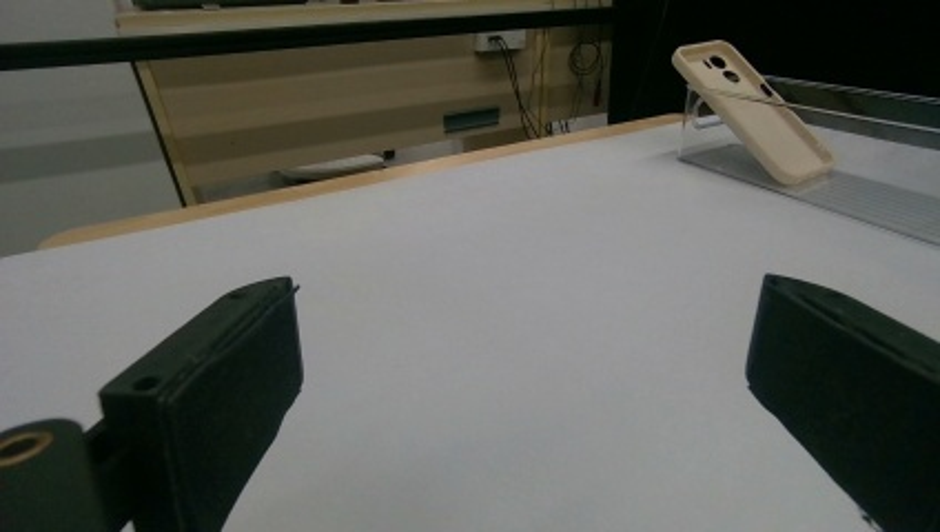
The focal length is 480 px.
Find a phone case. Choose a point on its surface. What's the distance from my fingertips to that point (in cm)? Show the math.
Where the fingertips would meet: at (511, 298), depth: about 11.4 cm
Phone case: at (788, 149), depth: about 42.2 cm
Forward = object depth - fingertip depth = 42.2 - 11.4 = 30.8 cm
Right of the fingertips: about 27.0 cm
Down from the fingertips: about -11.0 cm
Straight-line distance = sqrt(forward^2 + right^2 + down^2) = sqrt(30.8^2 + 27.0^2 + (-11.0)^2) = 42.4 cm
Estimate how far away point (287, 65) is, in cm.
129.8
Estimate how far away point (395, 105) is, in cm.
149.0
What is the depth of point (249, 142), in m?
1.347
